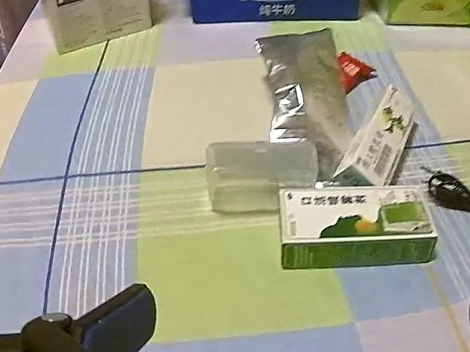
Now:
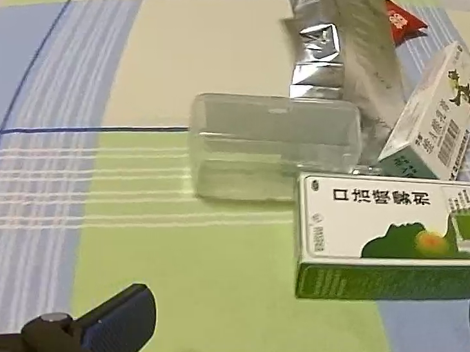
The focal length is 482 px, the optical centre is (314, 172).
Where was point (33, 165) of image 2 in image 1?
[95, 199]
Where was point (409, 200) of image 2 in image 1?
[352, 201]
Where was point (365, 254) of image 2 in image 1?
[322, 236]
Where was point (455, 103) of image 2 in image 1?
[389, 131]
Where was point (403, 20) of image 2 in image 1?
[356, 68]
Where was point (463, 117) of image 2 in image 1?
[395, 141]
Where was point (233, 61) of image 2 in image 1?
[230, 113]
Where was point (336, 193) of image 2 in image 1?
[303, 200]
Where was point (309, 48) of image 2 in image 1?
[281, 103]
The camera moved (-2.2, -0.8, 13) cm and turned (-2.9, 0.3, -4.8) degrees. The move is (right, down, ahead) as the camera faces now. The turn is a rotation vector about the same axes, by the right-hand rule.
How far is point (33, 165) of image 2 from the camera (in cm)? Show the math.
Same point in image 1: (95, 199)
Lens distortion: too large to triangulate
Depth by eye ~ 25.5 cm
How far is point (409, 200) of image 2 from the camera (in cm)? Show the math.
Same point in image 1: (352, 201)
Lens distortion: small
Corrected for the turn = (352, 201) rotated by (2.9, -0.3, 4.8) degrees = (348, 180)
Parallax in x = 348 - 409 = -61 px
Pixels from centre = 348 - 314 = 34 px
Depth = (focal length * move right - pixels from centre * move ahead) / parallax = (482 * (-2.2) - 34 * 13) / (-61) = (-1060.4 - 442) / (-61) = -1502.4 / (-61) = 24.6 cm
